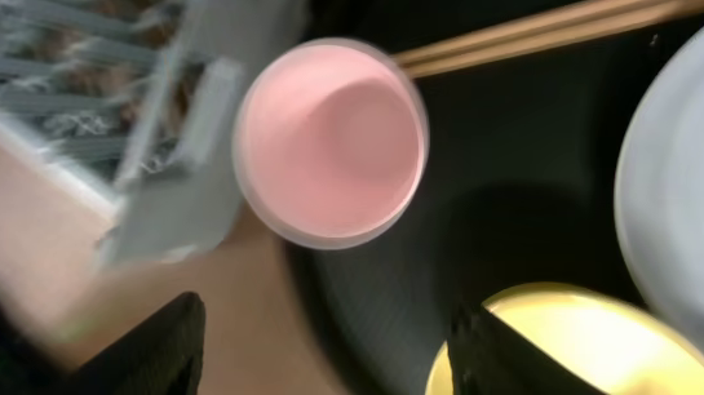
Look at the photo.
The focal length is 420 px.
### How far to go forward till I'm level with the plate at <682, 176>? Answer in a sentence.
The axial distance from the jaws to the plate at <682, 176> is 0.104 meters.

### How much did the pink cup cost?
Can't tell from a photo.

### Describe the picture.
A blurry view past dark gripper fingers shows a pink cup or bowl, a yellow dish, a pale rounded dish and light wooden sticks on a dark surface, with a grey rack-like object at the left.

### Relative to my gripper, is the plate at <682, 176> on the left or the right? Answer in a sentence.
To line up with the plate at <682, 176>, the gripper must shift right.

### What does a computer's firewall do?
It filters network traffic to block unwanted connections.

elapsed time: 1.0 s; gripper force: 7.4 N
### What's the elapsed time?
1.0 s

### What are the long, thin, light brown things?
They look like a pair of wooden chopsticks.

